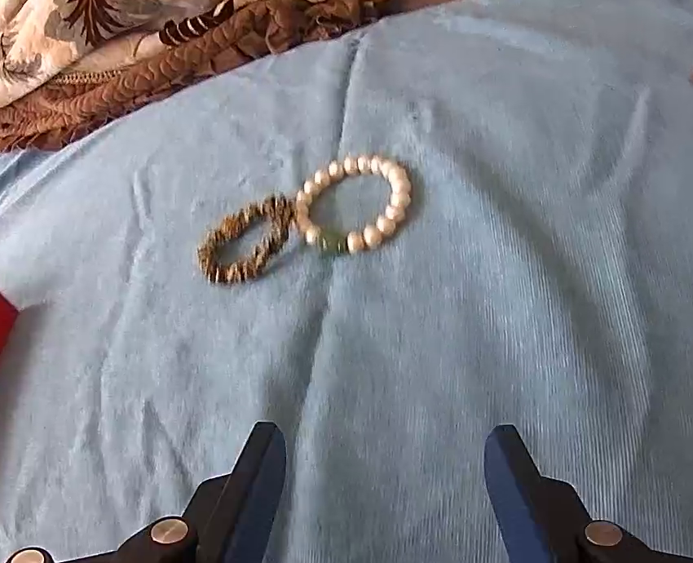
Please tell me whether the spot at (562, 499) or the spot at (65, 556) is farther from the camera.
Probably the spot at (65, 556).
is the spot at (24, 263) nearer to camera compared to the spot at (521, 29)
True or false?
False
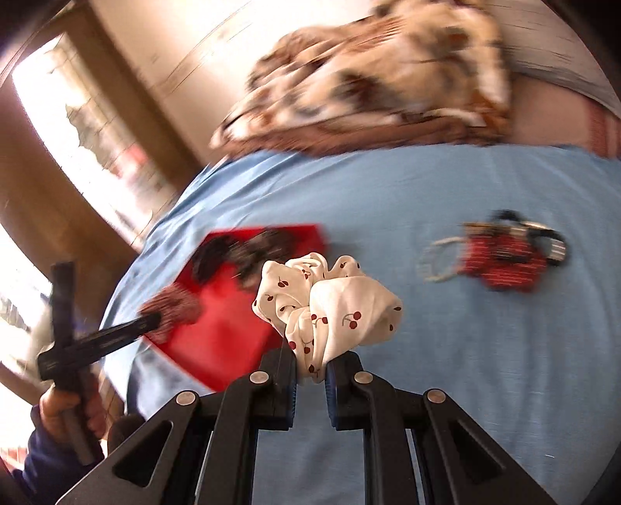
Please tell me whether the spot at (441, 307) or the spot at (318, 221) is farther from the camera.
Probably the spot at (318, 221).
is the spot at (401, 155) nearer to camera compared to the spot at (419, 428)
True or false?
False
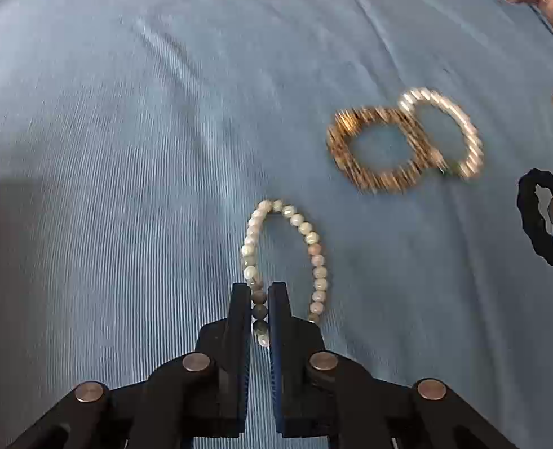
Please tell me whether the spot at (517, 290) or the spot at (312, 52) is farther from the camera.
Probably the spot at (312, 52).
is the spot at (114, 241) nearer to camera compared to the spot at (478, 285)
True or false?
True
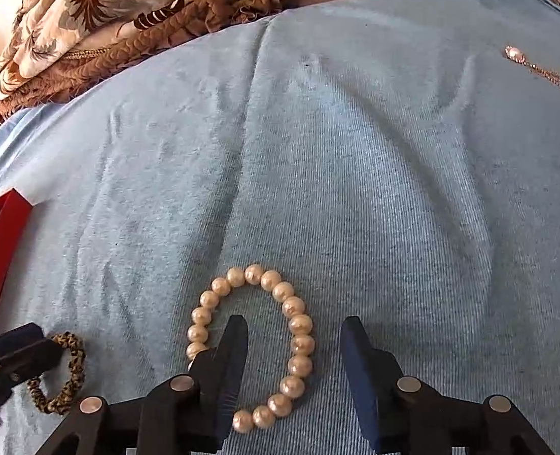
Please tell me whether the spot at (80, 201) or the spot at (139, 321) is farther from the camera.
Probably the spot at (80, 201).
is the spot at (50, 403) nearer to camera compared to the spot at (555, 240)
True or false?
False
